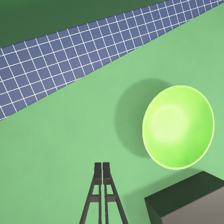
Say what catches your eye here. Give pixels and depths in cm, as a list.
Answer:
- bowl (178, 127): 26.8 cm
- box (192, 202): 23.1 cm

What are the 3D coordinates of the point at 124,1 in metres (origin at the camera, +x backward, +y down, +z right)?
(-0.570, -0.412, 0.044)

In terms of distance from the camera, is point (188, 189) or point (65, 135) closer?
point (65, 135)

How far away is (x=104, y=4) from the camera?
530 mm

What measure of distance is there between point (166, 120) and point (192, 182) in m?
0.116

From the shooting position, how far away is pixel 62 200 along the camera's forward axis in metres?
0.217

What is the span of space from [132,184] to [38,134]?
16.9cm

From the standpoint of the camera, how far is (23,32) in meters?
0.490

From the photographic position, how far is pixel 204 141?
257 mm

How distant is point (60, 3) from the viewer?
0.425 m

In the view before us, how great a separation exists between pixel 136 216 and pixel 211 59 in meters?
0.304

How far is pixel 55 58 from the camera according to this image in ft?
0.676

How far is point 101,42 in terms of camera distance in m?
0.225

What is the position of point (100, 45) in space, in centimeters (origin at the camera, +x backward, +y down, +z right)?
(-22.4, -9.9, -1.8)

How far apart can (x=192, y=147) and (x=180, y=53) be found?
0.519ft

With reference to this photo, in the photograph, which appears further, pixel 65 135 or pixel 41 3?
pixel 41 3

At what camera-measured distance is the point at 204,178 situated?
27.3 centimetres

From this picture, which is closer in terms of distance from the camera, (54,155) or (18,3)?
(54,155)
